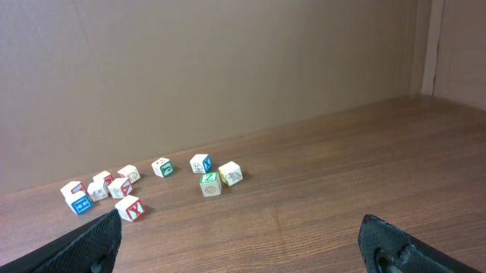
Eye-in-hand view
the green-faced cube at (209,183) L-R distance from jaws: left: 55 millimeters
the white cube at (230,170) side relative to gripper (left/right): left
axial distance tip to the green-faced cube at (209,183): 280 millimeters
